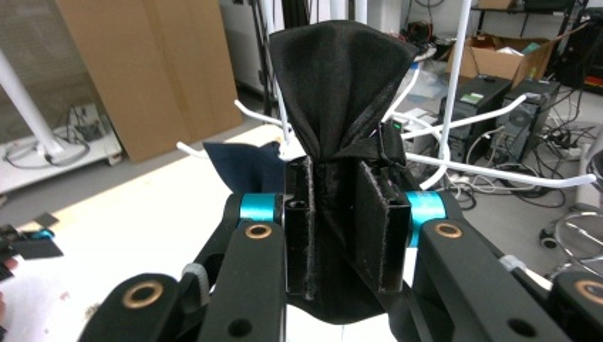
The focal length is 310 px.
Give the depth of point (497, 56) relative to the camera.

6.7 feet.

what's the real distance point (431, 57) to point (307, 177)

10.3 feet.

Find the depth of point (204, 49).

5.9 feet.

